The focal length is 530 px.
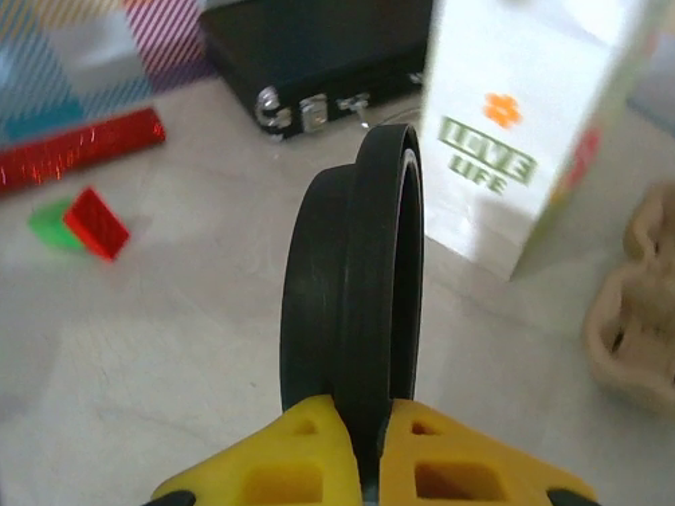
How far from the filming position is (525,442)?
0.375 metres

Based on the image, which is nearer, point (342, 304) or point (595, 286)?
point (342, 304)

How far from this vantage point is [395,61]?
56.2 cm

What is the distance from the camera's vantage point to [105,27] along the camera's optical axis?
1.998 feet

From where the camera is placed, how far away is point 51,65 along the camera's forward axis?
606mm

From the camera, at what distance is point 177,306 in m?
0.451

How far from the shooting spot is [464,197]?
0.422m

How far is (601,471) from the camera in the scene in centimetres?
36.1

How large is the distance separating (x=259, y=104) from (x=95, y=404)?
0.307m

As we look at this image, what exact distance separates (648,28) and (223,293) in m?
0.364

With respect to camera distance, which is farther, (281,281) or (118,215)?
(118,215)

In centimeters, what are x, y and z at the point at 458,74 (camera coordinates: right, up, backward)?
(8.2, 12.1, -35.0)

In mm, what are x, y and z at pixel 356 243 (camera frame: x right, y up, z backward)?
(3, 2, -88)

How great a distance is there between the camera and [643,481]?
356 millimetres

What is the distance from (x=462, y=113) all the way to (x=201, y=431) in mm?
295

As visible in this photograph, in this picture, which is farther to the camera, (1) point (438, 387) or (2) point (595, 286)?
(2) point (595, 286)

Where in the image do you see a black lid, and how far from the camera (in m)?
[368, 274], 0.086 m
